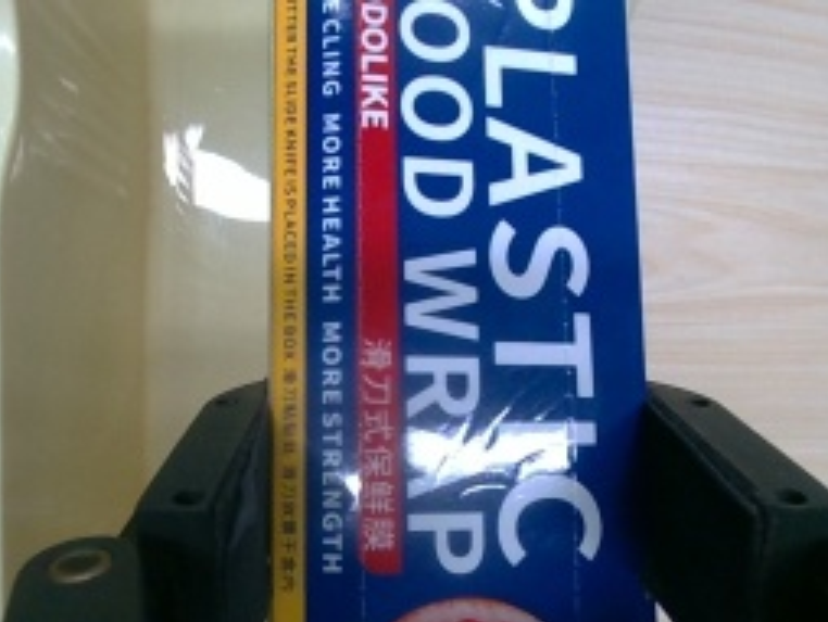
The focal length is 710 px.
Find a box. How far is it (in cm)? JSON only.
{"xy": [464, 610], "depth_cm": 8.8}
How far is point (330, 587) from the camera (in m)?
0.087
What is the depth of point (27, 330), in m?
0.192
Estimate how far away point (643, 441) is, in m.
0.096
